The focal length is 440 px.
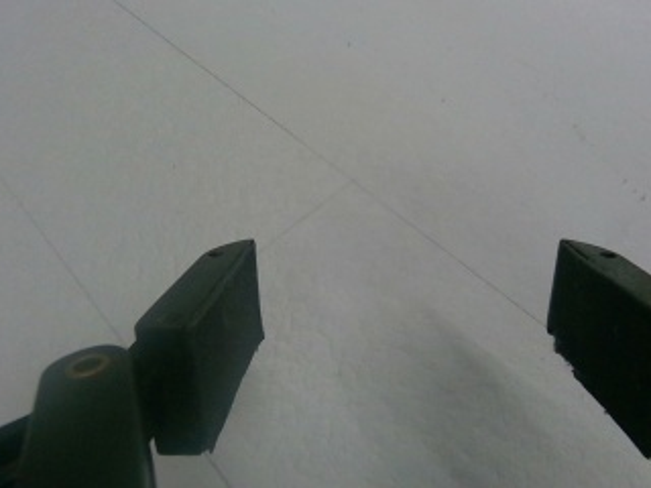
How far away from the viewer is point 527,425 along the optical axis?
117 millimetres

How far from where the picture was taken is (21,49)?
0.734 feet

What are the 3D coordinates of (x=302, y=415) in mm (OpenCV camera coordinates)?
(-6, 47, 123)

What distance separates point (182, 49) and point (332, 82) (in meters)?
0.077

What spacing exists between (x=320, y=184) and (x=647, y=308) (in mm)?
120

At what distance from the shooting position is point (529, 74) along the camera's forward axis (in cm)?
19.7

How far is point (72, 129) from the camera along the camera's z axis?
19.1 centimetres

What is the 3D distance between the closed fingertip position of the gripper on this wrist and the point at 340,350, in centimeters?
3.6

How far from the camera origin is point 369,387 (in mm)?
126

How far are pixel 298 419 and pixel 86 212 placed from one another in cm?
10.8

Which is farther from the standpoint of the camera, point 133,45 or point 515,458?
point 133,45

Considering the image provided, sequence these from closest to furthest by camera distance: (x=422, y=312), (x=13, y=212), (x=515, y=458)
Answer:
(x=515, y=458), (x=422, y=312), (x=13, y=212)

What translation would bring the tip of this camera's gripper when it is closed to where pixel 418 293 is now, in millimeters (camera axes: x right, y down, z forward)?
(11, 10, 29)

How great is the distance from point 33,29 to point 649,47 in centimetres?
30.8

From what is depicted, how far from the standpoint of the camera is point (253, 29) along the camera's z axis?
8.90 inches

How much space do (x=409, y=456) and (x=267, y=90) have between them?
0.158m

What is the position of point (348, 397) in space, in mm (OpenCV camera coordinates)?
(7, 43, 125)

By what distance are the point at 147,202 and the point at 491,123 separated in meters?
0.140

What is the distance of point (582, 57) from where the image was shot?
202 mm

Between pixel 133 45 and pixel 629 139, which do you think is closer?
pixel 629 139

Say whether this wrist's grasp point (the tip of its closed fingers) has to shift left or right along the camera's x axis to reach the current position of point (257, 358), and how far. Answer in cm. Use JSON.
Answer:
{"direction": "left", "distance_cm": 3.9}

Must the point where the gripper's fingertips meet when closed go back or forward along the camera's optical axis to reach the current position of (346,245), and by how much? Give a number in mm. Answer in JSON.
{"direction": "forward", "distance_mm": 41}

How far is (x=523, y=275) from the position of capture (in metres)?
0.142

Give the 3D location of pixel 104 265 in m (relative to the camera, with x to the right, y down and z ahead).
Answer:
(-0.073, 0.007, 0.154)

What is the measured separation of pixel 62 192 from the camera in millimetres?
172

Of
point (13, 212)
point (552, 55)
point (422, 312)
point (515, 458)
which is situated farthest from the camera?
point (552, 55)

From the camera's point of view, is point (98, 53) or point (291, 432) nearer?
point (291, 432)
